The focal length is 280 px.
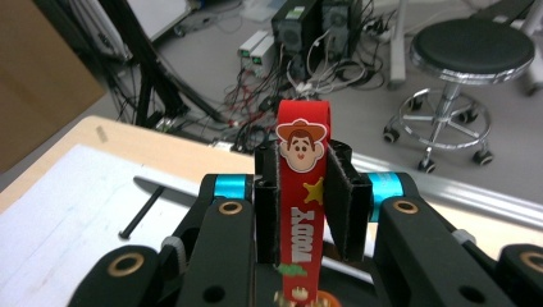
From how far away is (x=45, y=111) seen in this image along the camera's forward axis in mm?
1582

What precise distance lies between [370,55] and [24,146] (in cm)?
199.9

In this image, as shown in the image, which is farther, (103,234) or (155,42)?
(155,42)

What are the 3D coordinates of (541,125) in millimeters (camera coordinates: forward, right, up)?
(1036, 1014, 106)

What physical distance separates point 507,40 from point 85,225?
111.0 cm

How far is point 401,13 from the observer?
54.14 inches

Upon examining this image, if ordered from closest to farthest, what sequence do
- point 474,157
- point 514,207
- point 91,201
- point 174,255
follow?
1. point 174,255
2. point 91,201
3. point 514,207
4. point 474,157

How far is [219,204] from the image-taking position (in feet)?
0.239

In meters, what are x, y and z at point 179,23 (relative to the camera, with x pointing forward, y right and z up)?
(2.266, -0.742, 1.072)

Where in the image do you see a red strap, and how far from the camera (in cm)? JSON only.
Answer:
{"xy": [301, 192], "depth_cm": 9.8}

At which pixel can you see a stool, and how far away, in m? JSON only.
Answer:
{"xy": [469, 53], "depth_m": 0.772}

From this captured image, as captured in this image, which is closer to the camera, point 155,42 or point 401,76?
point 401,76

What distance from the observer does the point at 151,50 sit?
1.233 metres

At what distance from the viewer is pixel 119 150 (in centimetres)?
54.8

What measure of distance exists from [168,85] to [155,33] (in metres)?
0.888

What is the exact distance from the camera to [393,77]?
1.273 meters

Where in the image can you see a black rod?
[141,211]

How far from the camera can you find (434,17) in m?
1.632

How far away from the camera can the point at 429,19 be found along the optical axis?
63.85 inches

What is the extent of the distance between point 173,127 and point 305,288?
4.809ft
